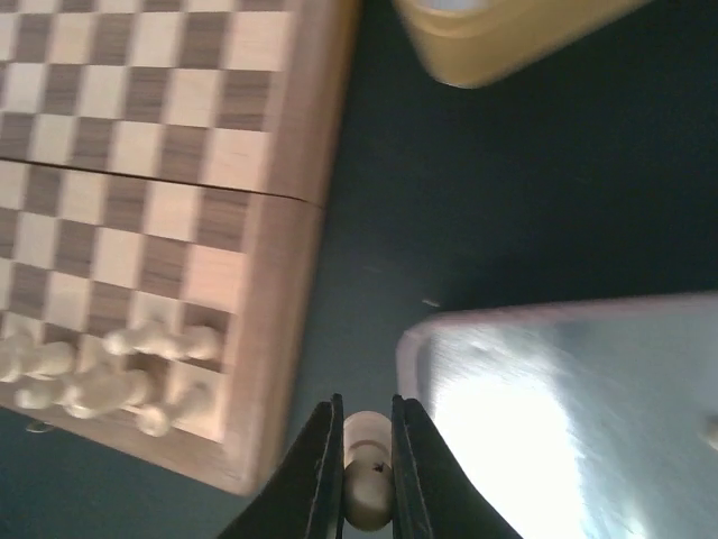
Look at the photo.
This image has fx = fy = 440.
whether the spot at pixel (47, 466) is farther from the viewer than the spot at pixel (440, 404)
Return a boolean.
Answer:
True
What's the straight distance from the spot at pixel (45, 90) over to the spot at pixel (440, 404)? Report lengths in mm. Use a full sentence.
Answer:
The segment joining the spot at pixel (45, 90) and the spot at pixel (440, 404) has a length of 281 millimeters.
depth from camera for the spot at pixel (45, 90)
Report lengths in mm. Use a full sentence.
Answer:
The spot at pixel (45, 90) appears at a camera distance of 254 millimeters.
How far from the camera would you say the spot at pixel (200, 316) is? Report lengths in mm. Use a full sentence.
Answer:
The photo places the spot at pixel (200, 316) at a depth of 216 millimeters.
depth from camera for the spot at pixel (615, 229)
Report lengths in mm. Use a full sentence.
Answer:
The spot at pixel (615, 229) has a depth from the camera of 185 millimeters.
